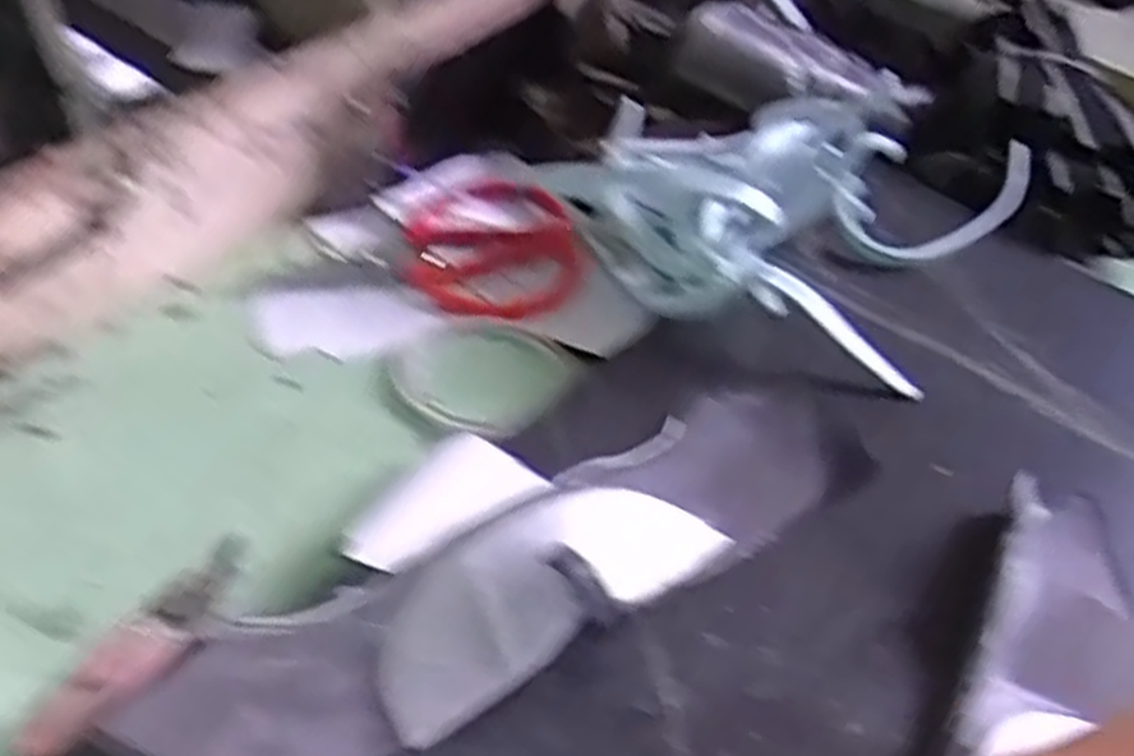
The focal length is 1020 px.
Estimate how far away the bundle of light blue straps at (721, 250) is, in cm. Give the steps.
Edge pixels: (534, 177), (1031, 158)
Actual size ≈ 27.9 cm
Apparent size = sqrt((1031 - 534)^2 + (177 - 158)^2) = 497 px
Depth = focal length * actual size / apparent size = 1020 * 27.9 / 497 = 57.3 cm
